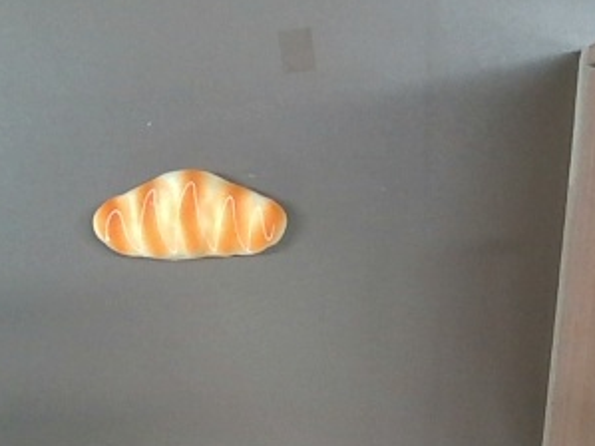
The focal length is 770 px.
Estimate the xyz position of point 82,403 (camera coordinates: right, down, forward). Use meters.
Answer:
(-0.166, 0.140, 0.586)

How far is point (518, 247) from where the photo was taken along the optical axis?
1.881ft

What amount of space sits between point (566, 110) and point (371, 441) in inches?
11.22

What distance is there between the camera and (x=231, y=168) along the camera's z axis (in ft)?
1.880

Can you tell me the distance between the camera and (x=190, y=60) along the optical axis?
569 millimetres

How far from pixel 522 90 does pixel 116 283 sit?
0.330 meters

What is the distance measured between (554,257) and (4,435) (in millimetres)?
443

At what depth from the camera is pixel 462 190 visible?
0.571m

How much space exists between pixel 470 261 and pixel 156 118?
254 millimetres

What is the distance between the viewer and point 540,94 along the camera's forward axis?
56.7cm

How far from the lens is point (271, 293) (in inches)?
22.77

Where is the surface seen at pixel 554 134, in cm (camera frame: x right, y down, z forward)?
(18.6, -6.3, 56.8)

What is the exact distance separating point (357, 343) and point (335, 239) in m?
0.080

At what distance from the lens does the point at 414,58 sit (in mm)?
567

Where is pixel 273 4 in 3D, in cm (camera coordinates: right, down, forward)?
(-1.7, -15.3, 56.5)

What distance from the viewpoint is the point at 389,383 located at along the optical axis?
0.581 m

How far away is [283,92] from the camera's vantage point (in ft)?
1.868

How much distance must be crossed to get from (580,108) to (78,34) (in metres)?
0.362
